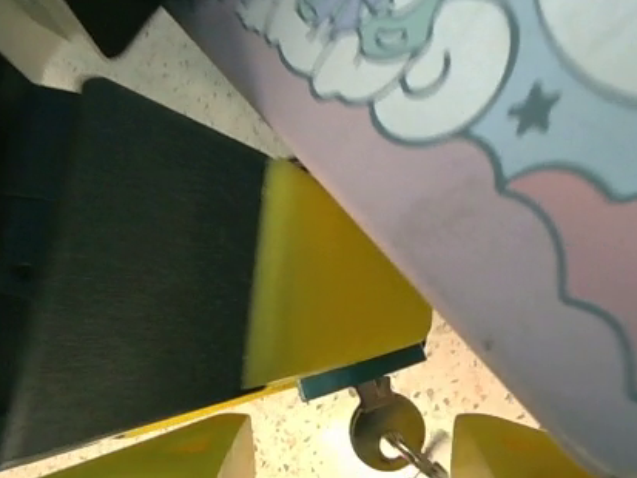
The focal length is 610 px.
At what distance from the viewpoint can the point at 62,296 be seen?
0.289 ft

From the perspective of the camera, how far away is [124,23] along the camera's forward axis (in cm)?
13.7

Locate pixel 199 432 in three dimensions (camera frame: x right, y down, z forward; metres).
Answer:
(-0.016, 0.027, 0.085)

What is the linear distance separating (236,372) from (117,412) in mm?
17

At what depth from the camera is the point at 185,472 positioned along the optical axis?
74mm

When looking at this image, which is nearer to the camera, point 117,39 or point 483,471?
point 483,471

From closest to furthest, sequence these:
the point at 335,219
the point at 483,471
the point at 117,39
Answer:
1. the point at 483,471
2. the point at 335,219
3. the point at 117,39

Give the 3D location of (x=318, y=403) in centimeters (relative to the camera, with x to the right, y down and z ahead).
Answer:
(0.0, 5.9, 22.0)

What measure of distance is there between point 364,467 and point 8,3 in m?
0.170

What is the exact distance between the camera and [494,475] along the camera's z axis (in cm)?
7.0

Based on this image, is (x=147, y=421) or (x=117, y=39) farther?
(x=117, y=39)

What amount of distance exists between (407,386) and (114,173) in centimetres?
13.5

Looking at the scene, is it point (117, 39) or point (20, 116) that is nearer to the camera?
point (20, 116)

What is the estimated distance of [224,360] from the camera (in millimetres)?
90

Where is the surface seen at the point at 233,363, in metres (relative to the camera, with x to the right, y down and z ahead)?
(-0.012, 0.018, 0.090)

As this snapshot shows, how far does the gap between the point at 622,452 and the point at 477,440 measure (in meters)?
0.020

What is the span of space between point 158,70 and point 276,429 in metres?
0.187

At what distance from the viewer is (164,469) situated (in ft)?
0.246

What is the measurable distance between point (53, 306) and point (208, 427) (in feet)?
0.093

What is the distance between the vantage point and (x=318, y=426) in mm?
219

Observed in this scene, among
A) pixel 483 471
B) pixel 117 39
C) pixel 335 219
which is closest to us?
pixel 483 471

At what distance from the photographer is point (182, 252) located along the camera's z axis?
92 millimetres

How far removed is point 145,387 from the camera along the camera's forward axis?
0.087 meters
